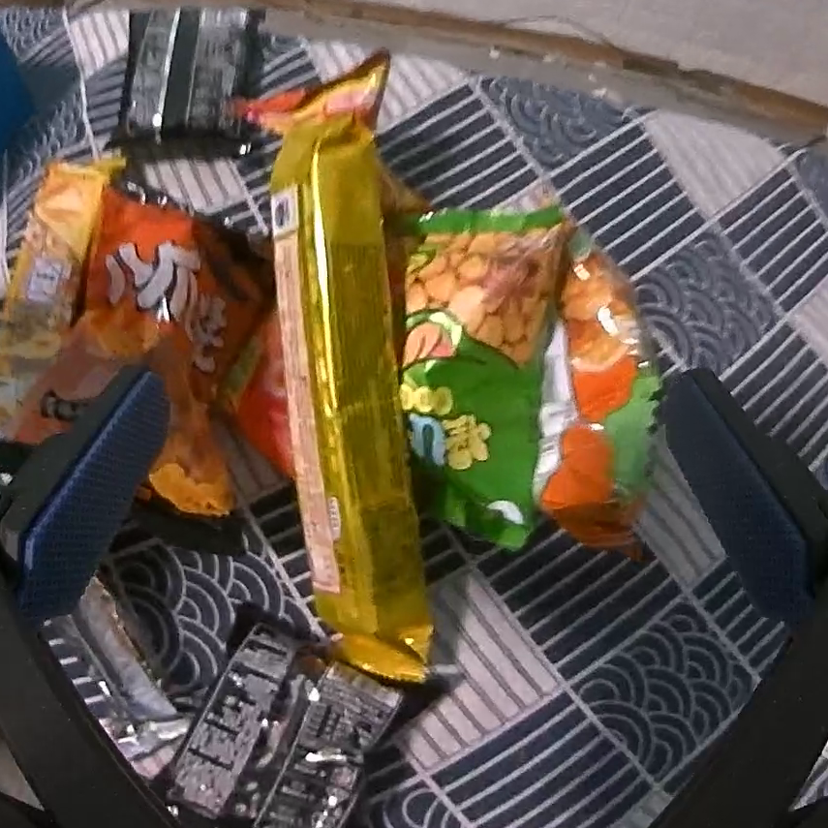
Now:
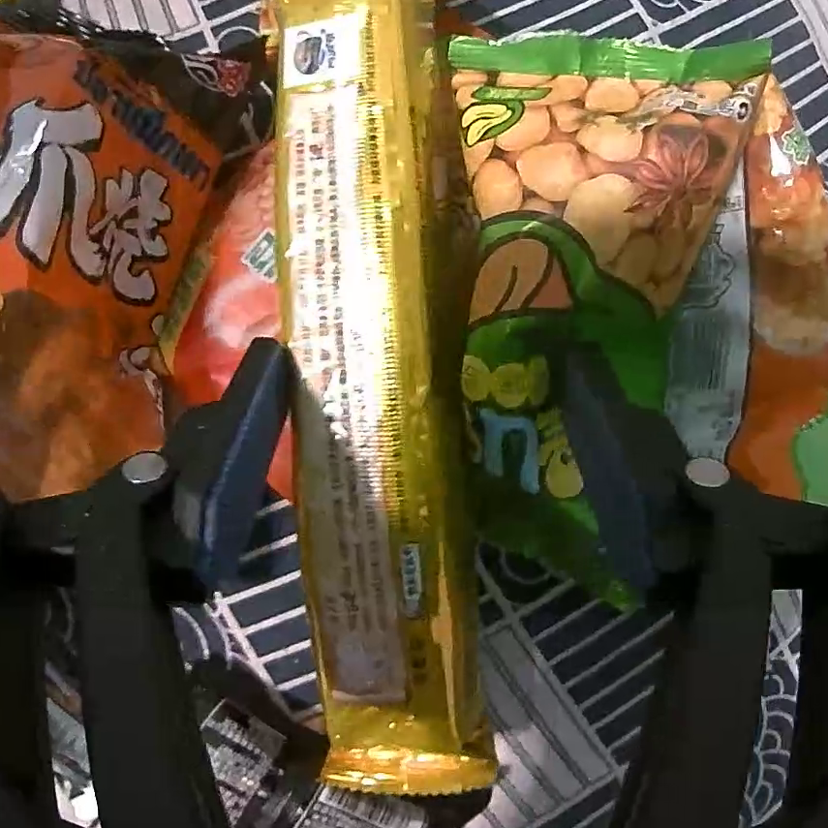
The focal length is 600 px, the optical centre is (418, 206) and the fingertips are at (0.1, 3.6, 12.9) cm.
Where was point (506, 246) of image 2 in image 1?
[419, 327]
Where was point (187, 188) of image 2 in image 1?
[239, 309]
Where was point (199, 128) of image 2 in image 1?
[247, 273]
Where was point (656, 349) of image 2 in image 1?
[526, 384]
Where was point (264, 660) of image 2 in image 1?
[304, 599]
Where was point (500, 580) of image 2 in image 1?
[461, 539]
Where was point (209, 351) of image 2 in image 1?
[265, 398]
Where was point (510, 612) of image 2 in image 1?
[470, 561]
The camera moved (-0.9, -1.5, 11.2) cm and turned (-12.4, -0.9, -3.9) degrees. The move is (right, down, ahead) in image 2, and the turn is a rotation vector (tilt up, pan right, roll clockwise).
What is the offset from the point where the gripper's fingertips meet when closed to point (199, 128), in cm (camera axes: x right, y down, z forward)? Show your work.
Match in image 1: (247, 273)
Lens distortion: too large to triangulate
Depth by eye ≈ 15.5 cm
Right of the camera ≈ -6.0 cm
Down from the camera ≈ -2.1 cm
From the fingertips = (right, down, depth) - fingertips = (-6.0, -2.1, 15.5) - (0.1, 3.6, 12.9) = (-6.1, -5.7, 2.6) cm
Between the fingers? no
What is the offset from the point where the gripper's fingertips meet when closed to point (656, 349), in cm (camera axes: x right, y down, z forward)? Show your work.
Match in image 1: (526, 384)
Lens distortion: too large to triangulate
Depth by eye ≈ 11.5 cm
Right of the camera ≈ 4.9 cm
Down from the camera ≈ 3.0 cm
From the fingertips = (right, down, depth) - fingertips = (4.9, 3.0, 11.5) - (0.1, 3.6, 12.9) = (4.8, -0.6, -1.4) cm
Between the fingers? maybe
